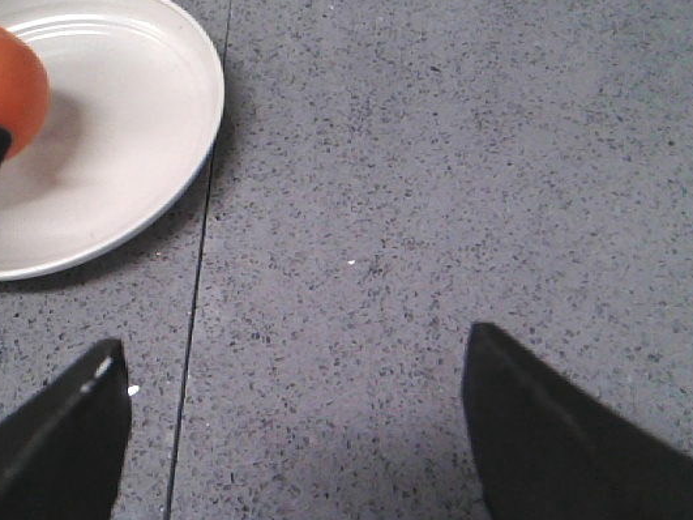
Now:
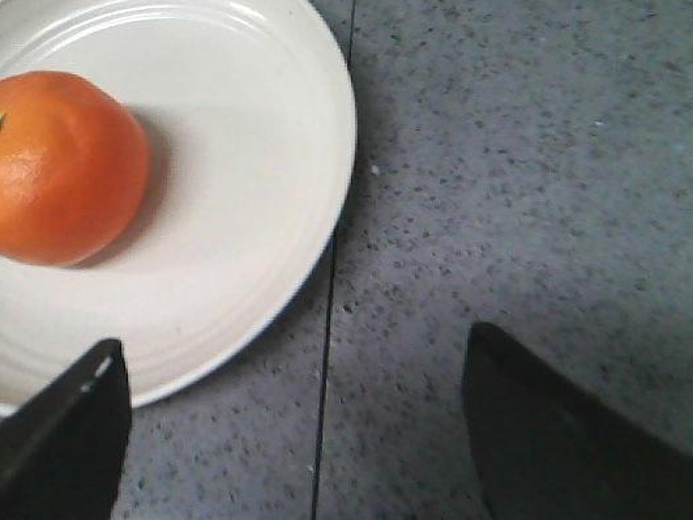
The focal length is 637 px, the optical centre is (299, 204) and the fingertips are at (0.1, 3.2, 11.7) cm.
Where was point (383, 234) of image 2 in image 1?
[244, 171]
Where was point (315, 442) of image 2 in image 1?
[192, 298]
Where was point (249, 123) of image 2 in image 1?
[148, 101]
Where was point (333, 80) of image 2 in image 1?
[210, 68]
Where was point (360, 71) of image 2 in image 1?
[231, 71]
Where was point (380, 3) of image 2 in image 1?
[246, 29]
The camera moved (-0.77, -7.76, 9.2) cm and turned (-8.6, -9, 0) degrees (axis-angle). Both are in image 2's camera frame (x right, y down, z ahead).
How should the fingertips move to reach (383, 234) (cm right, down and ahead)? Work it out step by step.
Same point in image 1: (244, 171)
Lens distortion: small
Without the rotation = (244, 171) rotated by (8.6, 9, 0) degrees = (344, 74)
Shift in y = 74 - 234 = -160 px
Pixels from centre = 74 - 204 = -130 px
Depth = (focal length * move down - pixels from centre * move ahead) / shift = (637 * (-7.76) - (-130) * 9.2) / (-160) = (-4943.12 - (-1196)) / (-160) = -3747.12 / (-160) = 23.4 cm
Right of the camera = (x - centre x) * depth / focal length = (383 - 299) * 23.4 / 637 = 3.1 cm
Down from the camera = (y - centre y) * depth / focal length = (234 - 204) * 23.4 / 637 = 1.1 cm
Offset = (right, down, depth) - fingertips = (3.1, 1.1, 23.4) - (0.1, 3.2, 11.7) = (3.0, -2.1, 11.7) cm
Would closing now pinch that exact spot? no
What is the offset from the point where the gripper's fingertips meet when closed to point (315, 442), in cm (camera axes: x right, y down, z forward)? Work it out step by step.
Same point in image 1: (192, 298)
Lens distortion: small
Without the rotation = (192, 298) rotated by (8.6, 9, 0) degrees = (294, 201)
Shift in y = 201 - 442 = -241 px
Pixels from centre = 201 - 204 = -3 px
Depth = (focal length * move down - pixels from centre * move ahead) / shift = (637 * (-7.76) - (-3) * 9.2) / (-241) = (-4943.12 - (-27.6)) / (-241) = -4915.52 / (-241) = 20.4 cm
Right of the camera = (x - centre x) * depth / focal length = (315 - 299) * 20.4 / 637 = 0.5 cm
Down from the camera = (y - centre y) * depth / focal length = (442 - 204) * 20.4 / 637 = 7.6 cm
Offset = (right, down, depth) - fingertips = (0.5, 7.6, 20.4) - (0.1, 3.2, 11.7) = (0.4, 4.4, 8.7) cm
Would closing now pinch that exact spot? no
